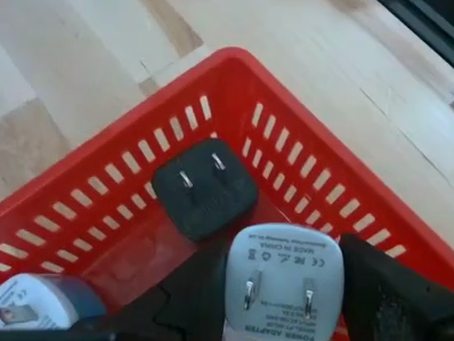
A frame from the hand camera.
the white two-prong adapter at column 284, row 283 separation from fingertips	1.8 cm.
